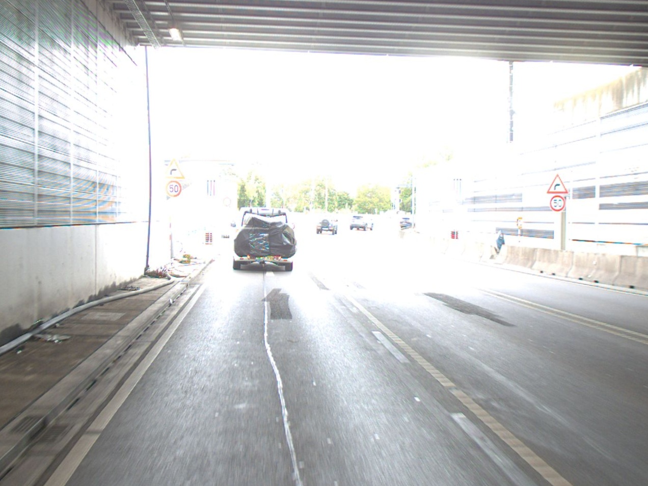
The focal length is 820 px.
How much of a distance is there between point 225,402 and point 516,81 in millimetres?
43983

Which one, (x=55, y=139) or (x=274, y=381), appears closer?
(x=274, y=381)

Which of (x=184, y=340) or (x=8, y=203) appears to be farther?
(x=184, y=340)

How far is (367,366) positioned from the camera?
8938mm

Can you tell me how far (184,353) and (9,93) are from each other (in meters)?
3.53

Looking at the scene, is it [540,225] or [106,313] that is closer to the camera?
[106,313]

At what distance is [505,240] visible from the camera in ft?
123

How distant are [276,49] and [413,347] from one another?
10.8 metres

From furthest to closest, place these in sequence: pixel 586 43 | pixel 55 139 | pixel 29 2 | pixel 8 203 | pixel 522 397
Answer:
pixel 586 43 > pixel 55 139 > pixel 29 2 > pixel 8 203 > pixel 522 397

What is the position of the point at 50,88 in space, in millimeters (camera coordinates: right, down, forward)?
(-3793, -2035, 11285)

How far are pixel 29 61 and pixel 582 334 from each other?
8.31 m

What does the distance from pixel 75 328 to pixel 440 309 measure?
22.0ft

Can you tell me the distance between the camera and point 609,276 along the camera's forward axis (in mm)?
23775

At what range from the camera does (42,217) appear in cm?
1092

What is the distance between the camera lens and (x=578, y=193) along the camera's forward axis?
29.7 metres

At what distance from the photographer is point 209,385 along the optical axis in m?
7.67

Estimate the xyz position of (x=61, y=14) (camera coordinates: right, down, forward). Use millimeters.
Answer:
(-3828, -3180, 11843)

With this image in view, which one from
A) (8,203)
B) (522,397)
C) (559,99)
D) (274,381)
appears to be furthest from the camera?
(559,99)

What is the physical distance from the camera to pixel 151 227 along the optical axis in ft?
68.9

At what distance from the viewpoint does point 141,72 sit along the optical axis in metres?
19.4

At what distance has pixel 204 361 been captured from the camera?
907 centimetres

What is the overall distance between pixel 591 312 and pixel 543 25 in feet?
18.8

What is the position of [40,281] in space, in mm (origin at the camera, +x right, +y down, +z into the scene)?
(-3754, 492, 10841)
